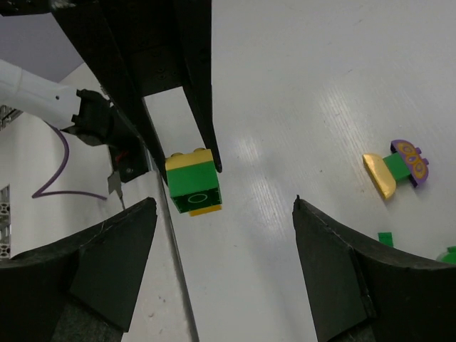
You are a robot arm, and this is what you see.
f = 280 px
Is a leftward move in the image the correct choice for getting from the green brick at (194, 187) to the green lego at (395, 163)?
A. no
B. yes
A
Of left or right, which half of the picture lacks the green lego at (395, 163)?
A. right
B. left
B
